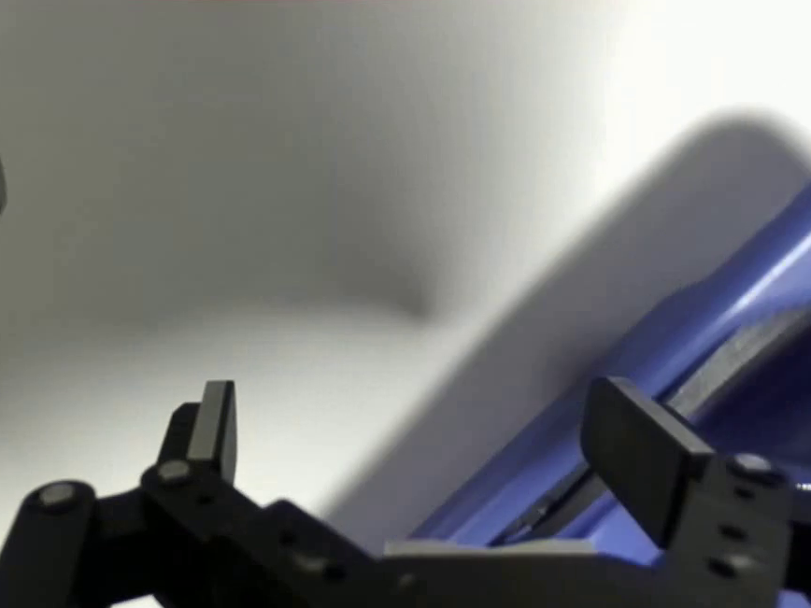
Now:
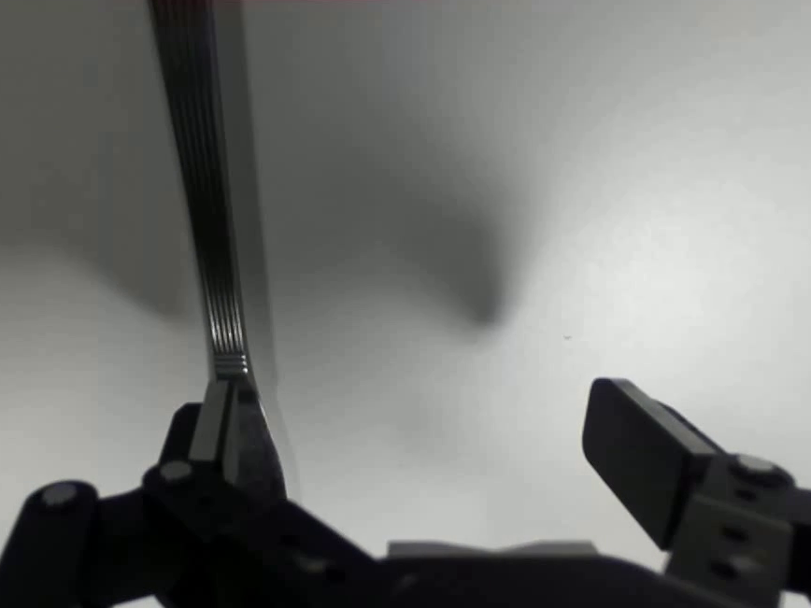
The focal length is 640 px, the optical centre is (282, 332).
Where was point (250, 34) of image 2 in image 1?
out of view
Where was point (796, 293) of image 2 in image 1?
out of view
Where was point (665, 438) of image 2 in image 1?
on the gripper
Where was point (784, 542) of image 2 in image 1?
on the gripper
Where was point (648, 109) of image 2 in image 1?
out of view
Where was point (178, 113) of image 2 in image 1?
out of view
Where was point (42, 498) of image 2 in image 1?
on the gripper
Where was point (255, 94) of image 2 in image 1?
out of view
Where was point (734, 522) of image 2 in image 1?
on the gripper
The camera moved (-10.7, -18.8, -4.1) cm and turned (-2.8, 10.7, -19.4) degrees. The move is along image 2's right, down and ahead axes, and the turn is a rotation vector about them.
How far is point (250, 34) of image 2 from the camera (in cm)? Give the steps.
Match in image 1: out of view, so can't triangulate
Depth ≈ 16.0 cm
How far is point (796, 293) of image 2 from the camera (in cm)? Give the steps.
Match in image 1: out of view, so can't triangulate
Depth ≈ 18.0 cm
